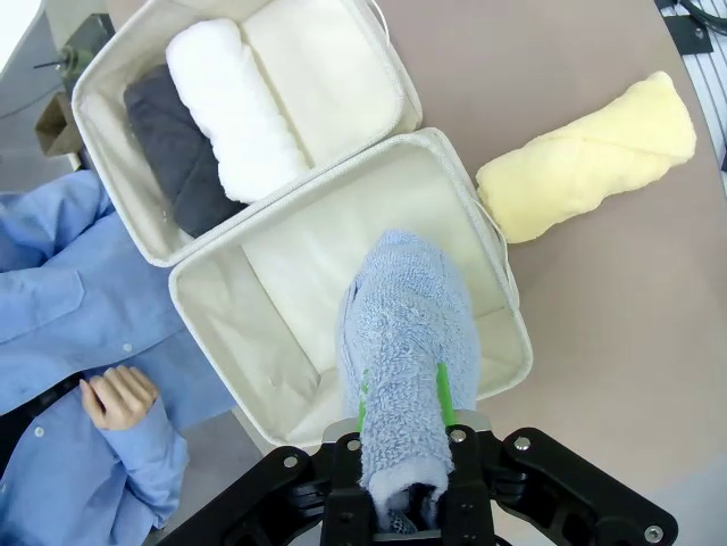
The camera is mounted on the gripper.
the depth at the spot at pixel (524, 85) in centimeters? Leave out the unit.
36
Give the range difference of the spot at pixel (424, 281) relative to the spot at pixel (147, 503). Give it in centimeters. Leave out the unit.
-29
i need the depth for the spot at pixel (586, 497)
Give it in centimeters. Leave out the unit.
8
